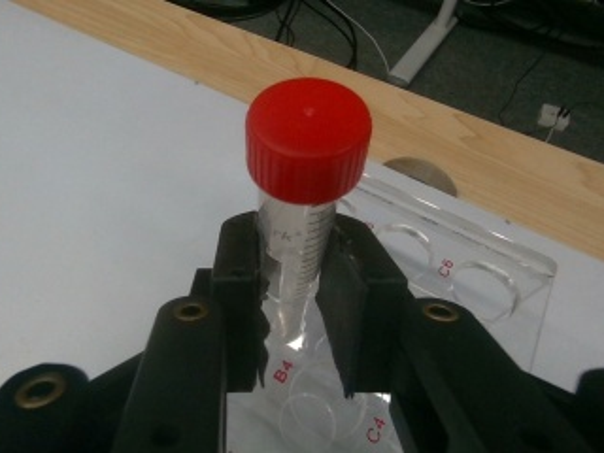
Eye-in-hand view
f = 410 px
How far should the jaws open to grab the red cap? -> approx. 0.6 inches
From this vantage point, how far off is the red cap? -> approx. 2.2 inches
